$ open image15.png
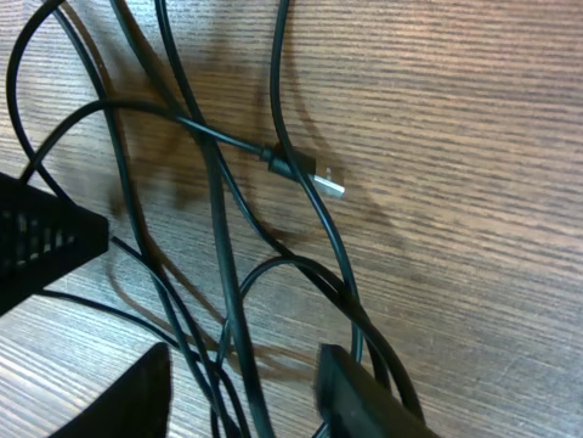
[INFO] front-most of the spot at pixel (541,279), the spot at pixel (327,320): the spot at pixel (541,279)
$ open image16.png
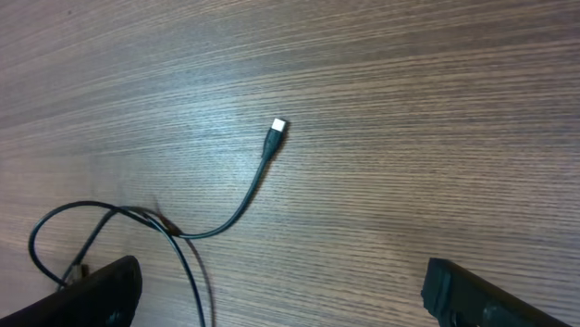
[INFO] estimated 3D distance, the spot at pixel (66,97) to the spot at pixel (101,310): 29.8 cm
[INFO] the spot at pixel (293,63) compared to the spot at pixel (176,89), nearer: the spot at pixel (293,63)
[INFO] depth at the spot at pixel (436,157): 16.5 cm
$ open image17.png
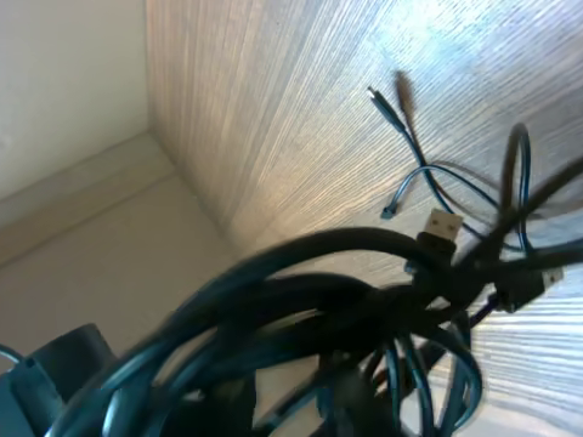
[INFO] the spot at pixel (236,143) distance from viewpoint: 53.2 cm
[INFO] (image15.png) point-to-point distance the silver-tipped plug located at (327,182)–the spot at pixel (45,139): 14.4 cm
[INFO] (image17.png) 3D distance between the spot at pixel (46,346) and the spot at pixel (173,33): 41.2 cm
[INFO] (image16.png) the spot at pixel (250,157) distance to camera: 21.0 cm
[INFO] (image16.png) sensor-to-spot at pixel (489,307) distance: 6.9 cm
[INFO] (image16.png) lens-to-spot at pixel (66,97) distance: 29.3 cm
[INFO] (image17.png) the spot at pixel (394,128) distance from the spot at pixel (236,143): 28.3 cm
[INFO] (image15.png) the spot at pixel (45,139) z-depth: 18.7 cm
